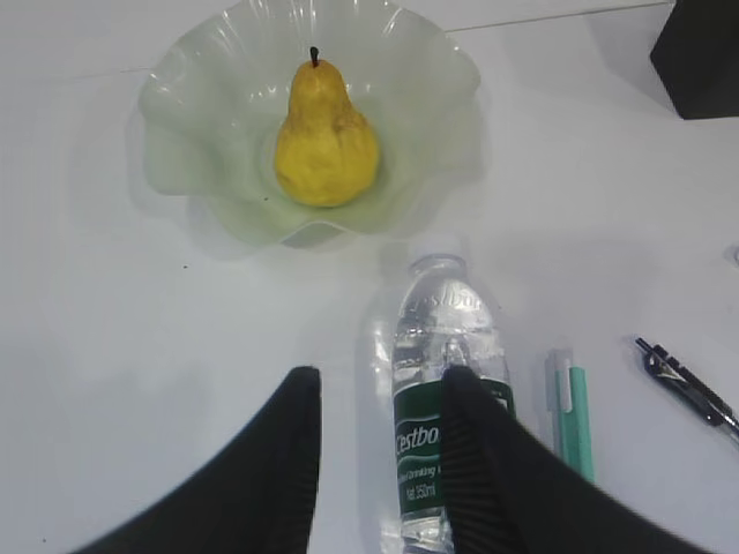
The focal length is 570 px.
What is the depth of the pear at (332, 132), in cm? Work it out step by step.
Actual size ~ 7.7 cm
Opposite edges: (314, 206), (345, 83)
Size in pixels = sqrt((345 - 314)**2 + (206 - 83)**2) = 127 px
Distance = focal length * actual size / size in pixels = 570 * 7.7 / 127 = 34.6 cm
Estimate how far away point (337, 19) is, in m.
0.415
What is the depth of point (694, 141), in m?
0.415
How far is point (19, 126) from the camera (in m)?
0.430
